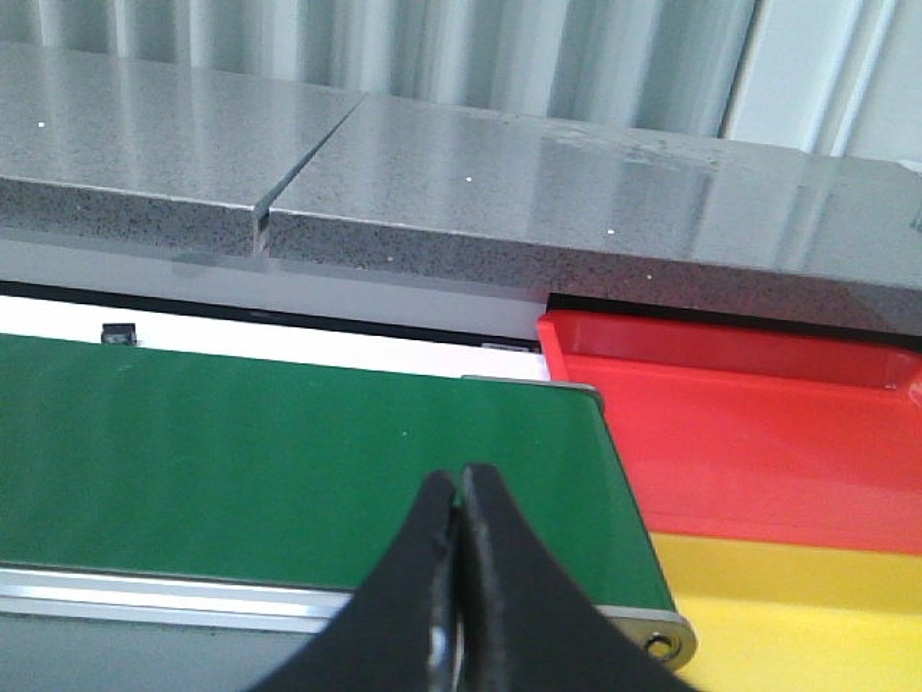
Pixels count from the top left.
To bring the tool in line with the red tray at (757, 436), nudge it right.
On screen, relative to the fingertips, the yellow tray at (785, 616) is lower.
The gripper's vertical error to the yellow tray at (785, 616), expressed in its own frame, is 7 inches down.
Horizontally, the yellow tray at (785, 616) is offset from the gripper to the right.
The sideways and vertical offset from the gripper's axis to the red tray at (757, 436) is 8 inches right and 7 inches down.
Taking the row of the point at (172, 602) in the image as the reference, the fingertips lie above it.
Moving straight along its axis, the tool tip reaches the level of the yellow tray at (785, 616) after 7 inches.
